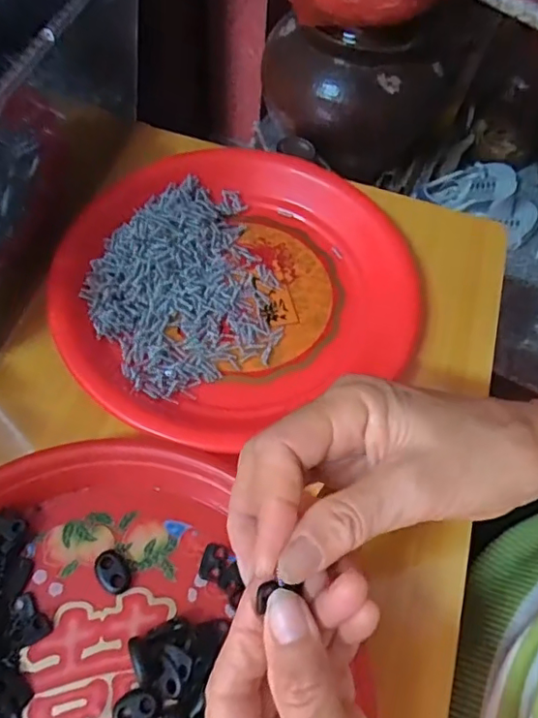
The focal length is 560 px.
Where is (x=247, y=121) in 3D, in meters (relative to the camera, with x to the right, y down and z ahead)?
(-0.043, -0.461, 1.086)

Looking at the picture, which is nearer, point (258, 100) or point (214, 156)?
point (214, 156)

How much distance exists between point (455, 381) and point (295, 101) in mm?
636

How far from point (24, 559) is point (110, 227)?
0.220m

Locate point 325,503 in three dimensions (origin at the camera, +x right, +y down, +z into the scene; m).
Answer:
(0.021, 0.053, 0.209)

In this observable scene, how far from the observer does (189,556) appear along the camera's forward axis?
0.301m

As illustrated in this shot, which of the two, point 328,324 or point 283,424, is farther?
point 328,324

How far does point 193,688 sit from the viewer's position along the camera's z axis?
0.853 ft

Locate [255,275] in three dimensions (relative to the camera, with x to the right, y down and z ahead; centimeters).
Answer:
(-0.9, -5.8, 38.9)

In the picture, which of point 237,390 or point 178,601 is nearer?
point 178,601

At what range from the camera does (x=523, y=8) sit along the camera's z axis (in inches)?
20.09

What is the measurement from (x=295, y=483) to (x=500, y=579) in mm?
210

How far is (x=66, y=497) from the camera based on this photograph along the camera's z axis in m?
0.311

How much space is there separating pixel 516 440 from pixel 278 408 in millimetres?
153

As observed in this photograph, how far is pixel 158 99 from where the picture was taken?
993mm

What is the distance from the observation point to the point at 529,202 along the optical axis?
1041 millimetres

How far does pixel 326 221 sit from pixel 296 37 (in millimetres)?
514

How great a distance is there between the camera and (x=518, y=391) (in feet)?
2.834

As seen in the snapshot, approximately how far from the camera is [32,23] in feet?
1.383

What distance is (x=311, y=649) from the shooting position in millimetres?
190

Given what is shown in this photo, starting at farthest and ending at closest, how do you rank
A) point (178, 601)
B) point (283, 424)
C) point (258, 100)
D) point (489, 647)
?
point (258, 100) > point (489, 647) > point (178, 601) > point (283, 424)

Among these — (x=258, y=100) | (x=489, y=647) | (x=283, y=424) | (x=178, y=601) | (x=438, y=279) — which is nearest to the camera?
(x=283, y=424)

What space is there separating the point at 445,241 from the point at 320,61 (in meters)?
0.507
